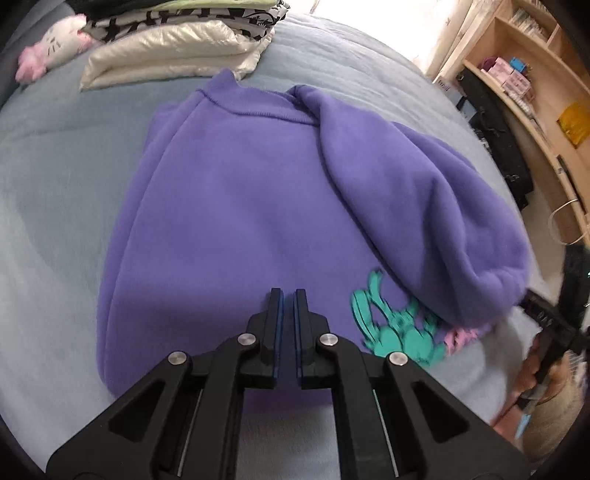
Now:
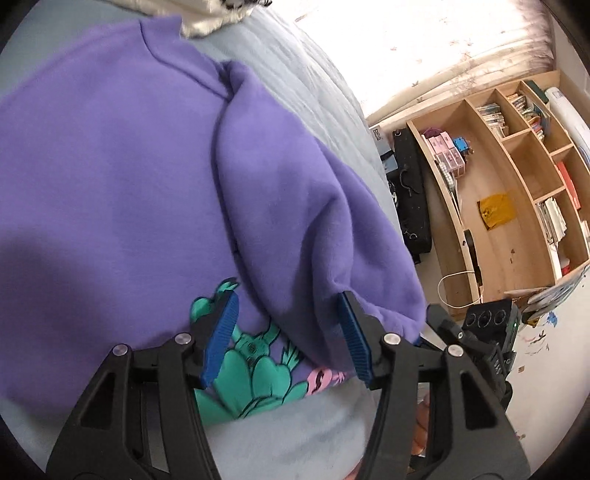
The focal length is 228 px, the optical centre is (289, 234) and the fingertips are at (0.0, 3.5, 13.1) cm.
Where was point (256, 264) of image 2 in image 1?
[391, 254]
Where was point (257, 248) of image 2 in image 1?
[389, 240]
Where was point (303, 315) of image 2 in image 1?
[436, 286]
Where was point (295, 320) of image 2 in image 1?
[430, 291]
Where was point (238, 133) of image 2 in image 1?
[340, 152]
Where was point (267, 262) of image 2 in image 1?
[399, 250]
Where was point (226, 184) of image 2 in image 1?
[350, 198]
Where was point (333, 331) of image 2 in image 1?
[461, 294]
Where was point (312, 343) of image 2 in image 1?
[448, 308]
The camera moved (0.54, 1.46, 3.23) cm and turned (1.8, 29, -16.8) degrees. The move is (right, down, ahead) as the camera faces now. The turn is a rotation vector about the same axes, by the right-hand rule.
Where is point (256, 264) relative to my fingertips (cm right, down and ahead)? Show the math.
In image 1: (391, 254)
Lens distortion: too large to triangulate
Depth by eye: about 14.1 cm
Right of the camera = (x - centre x) * depth / focal length = (256 - 289) * 14.1 / 228 = -2.0 cm
Down from the camera = (y - centre y) * depth / focal length = (264 - 234) * 14.1 / 228 = 1.9 cm
From the fingertips = (right, down, depth) - fingertips = (-2.0, 1.9, 14.1) - (0.0, 3.5, 13.1) = (-2.0, -1.6, 1.0) cm
Is that point where the fingertips would close? maybe
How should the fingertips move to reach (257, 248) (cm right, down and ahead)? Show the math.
In image 1: (389, 240)
Lens distortion: too large to triangulate
Depth by eye: about 14.2 cm
Right of the camera = (x - centre x) * depth / focal length = (257 - 289) * 14.2 / 228 = -2.0 cm
Down from the camera = (y - centre y) * depth / focal length = (248 - 234) * 14.2 / 228 = 0.9 cm
From the fingertips = (right, down, depth) - fingertips = (-2.0, 0.9, 14.2) - (0.0, 3.5, 13.1) = (-2.0, -2.6, 1.1) cm
Is that point where the fingertips would close? no
